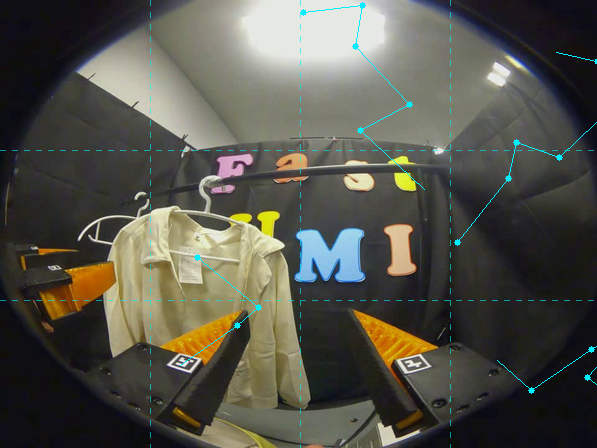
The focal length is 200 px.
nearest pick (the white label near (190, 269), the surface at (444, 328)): the white label near (190, 269)
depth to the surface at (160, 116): 1670 mm
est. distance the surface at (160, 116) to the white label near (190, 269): 2539 mm
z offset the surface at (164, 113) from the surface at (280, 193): 606 mm
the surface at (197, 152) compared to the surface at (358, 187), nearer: the surface at (358, 187)
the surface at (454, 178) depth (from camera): 827 mm
